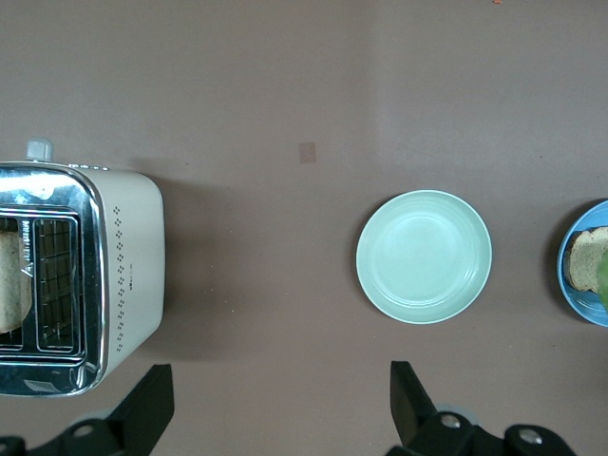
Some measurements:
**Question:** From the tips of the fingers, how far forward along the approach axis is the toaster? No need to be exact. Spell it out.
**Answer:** twenty-one centimetres

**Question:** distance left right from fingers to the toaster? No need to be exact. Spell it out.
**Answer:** left twenty-one centimetres

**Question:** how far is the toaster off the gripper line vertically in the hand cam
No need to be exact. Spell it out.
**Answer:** up five centimetres

